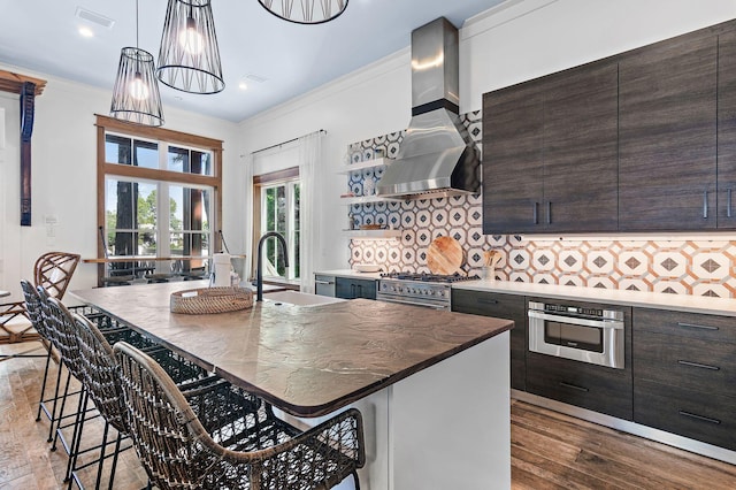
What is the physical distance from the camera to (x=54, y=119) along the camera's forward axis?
15.5 ft

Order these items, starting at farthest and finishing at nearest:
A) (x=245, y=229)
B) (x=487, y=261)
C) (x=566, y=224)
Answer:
(x=245, y=229)
(x=487, y=261)
(x=566, y=224)

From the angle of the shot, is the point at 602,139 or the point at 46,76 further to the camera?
the point at 46,76

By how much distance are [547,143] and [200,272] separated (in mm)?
5085

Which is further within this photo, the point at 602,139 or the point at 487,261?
the point at 487,261

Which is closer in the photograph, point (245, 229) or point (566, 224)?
point (566, 224)

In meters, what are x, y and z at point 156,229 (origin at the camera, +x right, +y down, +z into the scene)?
(-3.16, -0.23, 5.67)

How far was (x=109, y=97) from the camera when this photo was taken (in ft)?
16.8

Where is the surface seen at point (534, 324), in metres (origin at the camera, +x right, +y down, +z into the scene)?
(1.17, 0.56, 2.67)

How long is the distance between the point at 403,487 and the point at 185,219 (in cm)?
584

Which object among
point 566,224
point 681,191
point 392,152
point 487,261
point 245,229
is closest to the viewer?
point 681,191

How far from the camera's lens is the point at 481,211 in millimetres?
3494

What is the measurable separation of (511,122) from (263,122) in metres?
4.24

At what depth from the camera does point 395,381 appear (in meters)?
1.02

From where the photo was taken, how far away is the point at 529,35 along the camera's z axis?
322 cm

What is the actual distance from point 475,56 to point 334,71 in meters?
1.77

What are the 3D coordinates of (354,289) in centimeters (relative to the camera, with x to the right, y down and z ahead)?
(-14, 46, 390)

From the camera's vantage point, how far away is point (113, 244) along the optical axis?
527 centimetres

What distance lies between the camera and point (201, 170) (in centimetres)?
619

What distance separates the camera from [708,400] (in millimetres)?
2037

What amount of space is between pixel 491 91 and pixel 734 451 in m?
2.87

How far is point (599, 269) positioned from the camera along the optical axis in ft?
9.43

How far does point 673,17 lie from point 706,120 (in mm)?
938
